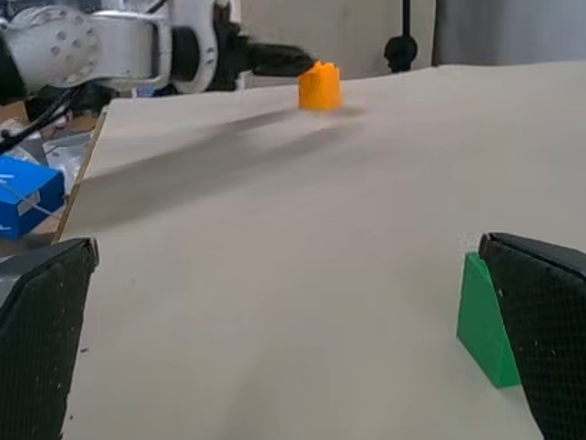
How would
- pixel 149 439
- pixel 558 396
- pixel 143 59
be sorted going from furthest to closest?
1. pixel 143 59
2. pixel 149 439
3. pixel 558 396

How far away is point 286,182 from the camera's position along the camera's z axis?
407 millimetres

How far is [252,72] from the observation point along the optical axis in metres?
0.51

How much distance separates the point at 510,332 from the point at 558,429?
0.73 inches

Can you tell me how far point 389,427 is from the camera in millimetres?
198

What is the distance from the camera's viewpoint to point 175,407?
0.697 ft

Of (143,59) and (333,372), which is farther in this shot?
(143,59)

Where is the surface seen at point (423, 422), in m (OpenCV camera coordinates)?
(0.046, 0.071, 0.200)

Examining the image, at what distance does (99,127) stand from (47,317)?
52.3 centimetres

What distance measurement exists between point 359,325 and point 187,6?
12.66 inches

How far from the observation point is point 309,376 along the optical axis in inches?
8.84

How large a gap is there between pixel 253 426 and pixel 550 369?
0.14 metres

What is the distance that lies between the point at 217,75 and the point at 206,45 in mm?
32

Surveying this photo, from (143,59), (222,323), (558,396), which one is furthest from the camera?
(143,59)

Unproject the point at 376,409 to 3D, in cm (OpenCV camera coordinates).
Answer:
(3.0, 6.9, 20.7)

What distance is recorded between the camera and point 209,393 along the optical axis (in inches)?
8.58

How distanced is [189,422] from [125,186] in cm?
24.8

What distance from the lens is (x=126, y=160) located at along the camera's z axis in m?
0.47

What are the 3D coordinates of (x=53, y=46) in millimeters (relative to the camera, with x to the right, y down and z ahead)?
(-169, -123, 387)

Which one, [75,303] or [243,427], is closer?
[75,303]

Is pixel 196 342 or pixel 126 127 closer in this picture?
pixel 196 342

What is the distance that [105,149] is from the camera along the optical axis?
19.60 inches

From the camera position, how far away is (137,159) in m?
0.47
